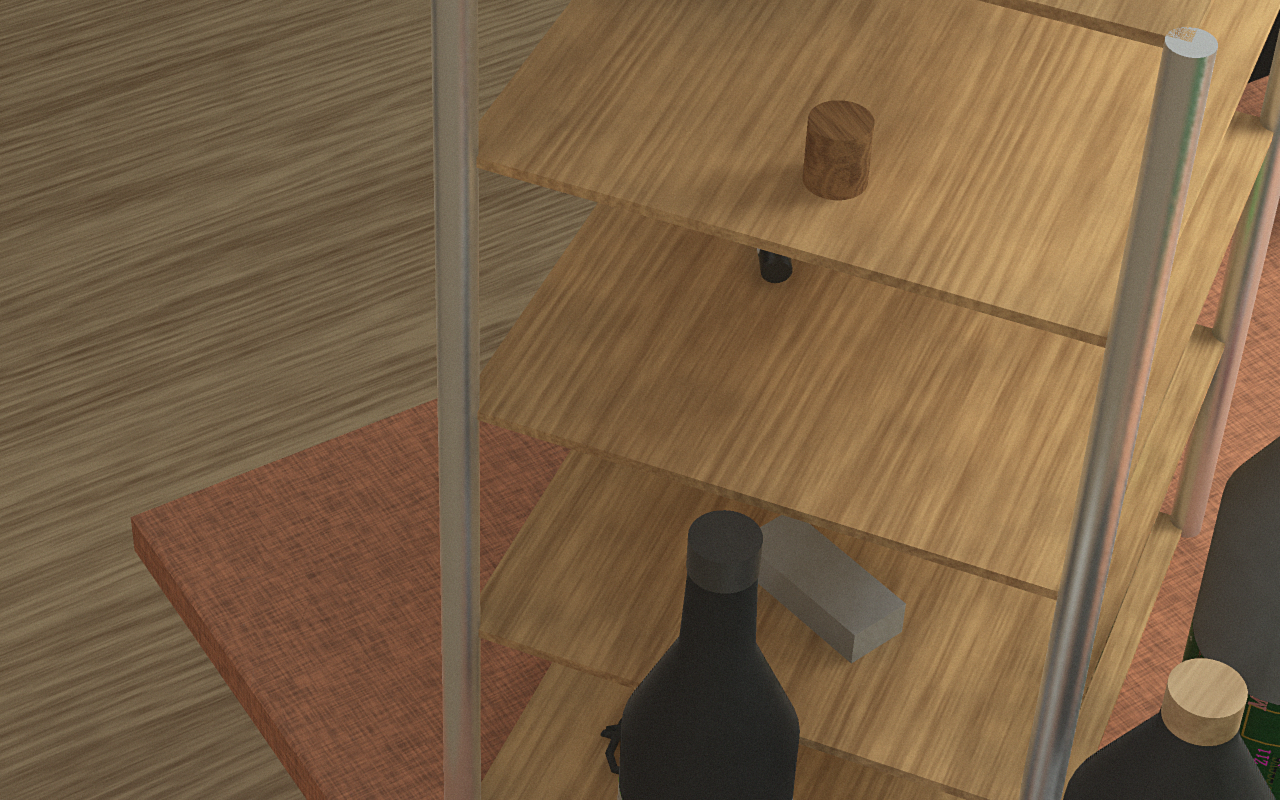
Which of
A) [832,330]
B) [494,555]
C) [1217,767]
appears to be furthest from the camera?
[494,555]

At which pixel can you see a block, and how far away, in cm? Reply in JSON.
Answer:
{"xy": [827, 589], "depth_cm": 132.3}

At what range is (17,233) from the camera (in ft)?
9.070

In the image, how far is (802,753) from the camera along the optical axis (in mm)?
1453

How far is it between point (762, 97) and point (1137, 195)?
0.206 meters

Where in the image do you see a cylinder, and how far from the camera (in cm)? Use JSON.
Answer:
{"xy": [838, 150], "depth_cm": 110.9}

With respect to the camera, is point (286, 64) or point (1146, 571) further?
point (286, 64)

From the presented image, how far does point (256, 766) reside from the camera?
228.9 cm

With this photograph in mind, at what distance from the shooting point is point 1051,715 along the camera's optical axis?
1197mm

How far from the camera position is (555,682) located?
1482 mm

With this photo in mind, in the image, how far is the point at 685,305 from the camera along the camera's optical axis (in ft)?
4.218

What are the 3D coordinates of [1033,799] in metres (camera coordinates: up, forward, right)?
(-0.171, 1.234, 0.168)

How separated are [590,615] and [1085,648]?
0.853 ft

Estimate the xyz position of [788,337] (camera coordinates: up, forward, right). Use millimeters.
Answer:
(28, 1272, 66)

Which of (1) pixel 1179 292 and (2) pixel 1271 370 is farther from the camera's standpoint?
(2) pixel 1271 370

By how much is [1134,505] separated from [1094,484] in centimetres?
29.8

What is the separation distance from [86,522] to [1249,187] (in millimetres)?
1371

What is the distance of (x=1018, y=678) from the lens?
4.304 feet

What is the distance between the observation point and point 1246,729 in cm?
130.5
